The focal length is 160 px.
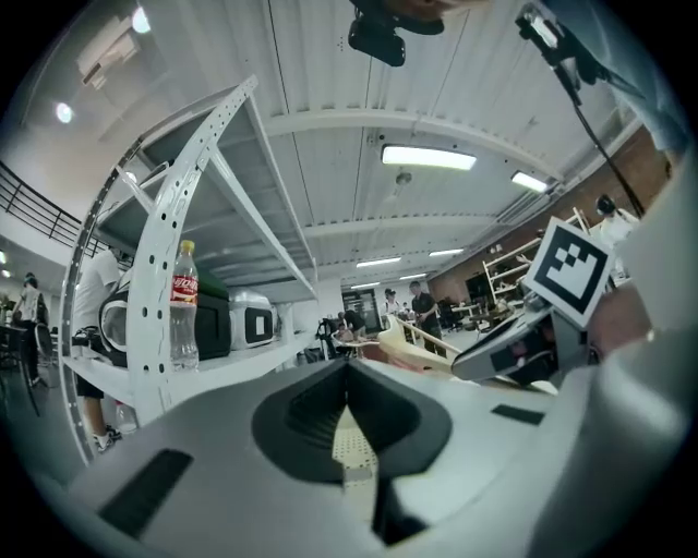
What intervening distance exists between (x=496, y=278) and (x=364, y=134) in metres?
5.032

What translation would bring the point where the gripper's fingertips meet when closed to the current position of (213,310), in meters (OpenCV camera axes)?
(-0.360, 0.026, 0.245)

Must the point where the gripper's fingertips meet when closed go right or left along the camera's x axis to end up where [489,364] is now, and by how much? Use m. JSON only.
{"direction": "right", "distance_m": 0.124}

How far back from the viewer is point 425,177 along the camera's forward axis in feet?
6.885

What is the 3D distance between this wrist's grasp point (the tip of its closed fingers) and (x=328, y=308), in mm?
5325

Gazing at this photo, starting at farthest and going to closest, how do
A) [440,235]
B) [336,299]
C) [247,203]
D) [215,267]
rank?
[336,299] → [440,235] → [215,267] → [247,203]

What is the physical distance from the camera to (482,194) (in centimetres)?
249.4

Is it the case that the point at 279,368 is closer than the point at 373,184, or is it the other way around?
the point at 279,368

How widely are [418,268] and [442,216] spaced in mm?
2323

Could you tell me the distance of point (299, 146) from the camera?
1.441 meters

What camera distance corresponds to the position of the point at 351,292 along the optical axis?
18.100 ft

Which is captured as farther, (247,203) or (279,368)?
(279,368)

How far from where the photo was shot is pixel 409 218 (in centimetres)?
308.6

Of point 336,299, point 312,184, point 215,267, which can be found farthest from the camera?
point 336,299

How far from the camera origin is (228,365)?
229 mm

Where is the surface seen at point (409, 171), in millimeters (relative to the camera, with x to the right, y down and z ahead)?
(867, -1527, 1988)

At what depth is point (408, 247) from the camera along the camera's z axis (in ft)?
14.957

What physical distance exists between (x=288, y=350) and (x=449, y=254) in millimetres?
5673

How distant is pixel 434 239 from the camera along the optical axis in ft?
13.790

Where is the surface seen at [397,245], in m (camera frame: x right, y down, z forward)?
(1.353, -0.929, 4.323)

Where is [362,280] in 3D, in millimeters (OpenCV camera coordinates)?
(480, 33, 5332)

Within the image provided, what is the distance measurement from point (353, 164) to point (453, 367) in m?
2.251

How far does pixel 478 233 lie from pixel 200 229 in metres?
5.857

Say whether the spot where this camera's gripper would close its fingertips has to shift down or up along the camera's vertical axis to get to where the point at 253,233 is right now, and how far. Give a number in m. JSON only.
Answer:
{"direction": "up", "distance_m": 0.220}

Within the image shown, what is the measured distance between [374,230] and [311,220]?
4.080 ft

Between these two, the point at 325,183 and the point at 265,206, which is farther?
the point at 325,183

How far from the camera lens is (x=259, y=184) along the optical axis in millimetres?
749
